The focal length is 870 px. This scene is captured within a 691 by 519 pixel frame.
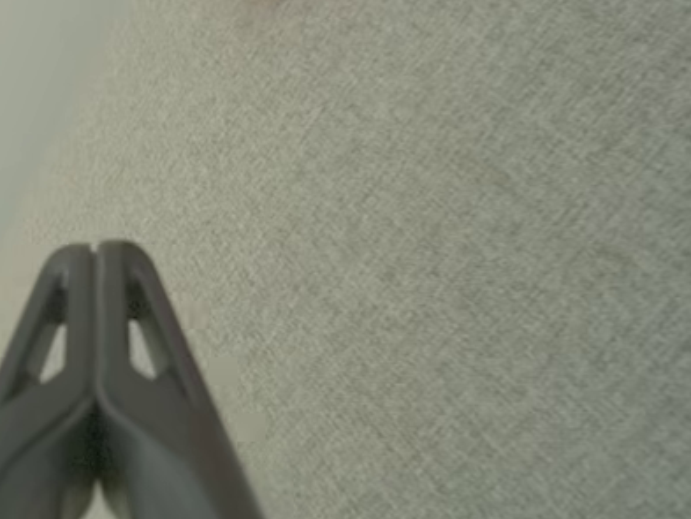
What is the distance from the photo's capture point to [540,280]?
17.2 cm

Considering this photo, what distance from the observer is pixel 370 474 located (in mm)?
188

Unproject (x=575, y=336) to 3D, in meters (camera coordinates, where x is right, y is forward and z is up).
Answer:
(0.037, 0.166, -0.013)

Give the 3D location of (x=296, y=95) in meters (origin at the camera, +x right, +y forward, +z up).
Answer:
(-0.013, 0.232, 0.042)

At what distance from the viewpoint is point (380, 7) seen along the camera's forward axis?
216mm

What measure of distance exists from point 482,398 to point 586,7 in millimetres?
74

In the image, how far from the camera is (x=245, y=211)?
0.237 m

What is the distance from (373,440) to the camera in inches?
7.44

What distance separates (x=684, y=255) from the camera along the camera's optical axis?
0.158m

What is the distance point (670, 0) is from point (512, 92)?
0.031 m

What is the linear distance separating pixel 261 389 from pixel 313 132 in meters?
0.065

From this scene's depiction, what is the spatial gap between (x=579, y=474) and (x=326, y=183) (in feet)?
0.279

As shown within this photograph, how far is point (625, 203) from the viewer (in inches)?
6.51

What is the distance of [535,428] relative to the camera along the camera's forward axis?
168mm

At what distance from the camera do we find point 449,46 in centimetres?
19.8

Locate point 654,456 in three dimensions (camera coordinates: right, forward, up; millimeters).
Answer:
(45, 156, -30)
